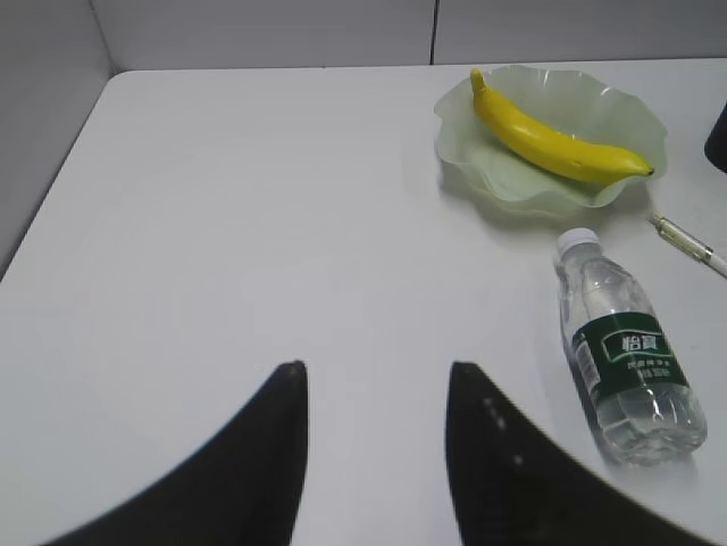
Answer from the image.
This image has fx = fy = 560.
Q: From where this photo was taken, how far away is the surface at (354, 522)? Answer in a sentence.
A: From where the picture was taken, the surface at (354, 522) is about 32.8 cm away.
Q: Could you estimate how much farther the surface at (1, 116) is from the camera than the surface at (433, 374)? Answer in a sentence.
A: The offset in depth of the surface at (1, 116) relative to the surface at (433, 374) is 7.9 cm.
Q: I'd like the distance from the camera to the surface at (596, 377). Answer in a sentence.
A: The photo places the surface at (596, 377) at a depth of 35.0 cm.
Q: How far is the surface at (718, 387) from where the picture was taken? Answer in a sentence.
A: The surface at (718, 387) appears at a camera distance of 39.0 cm.
Q: The surface at (354, 522) from the surface at (217, 217), distance? Answer in a sentence.
A: From the surface at (354, 522) to the surface at (217, 217) it is 29.0 cm.
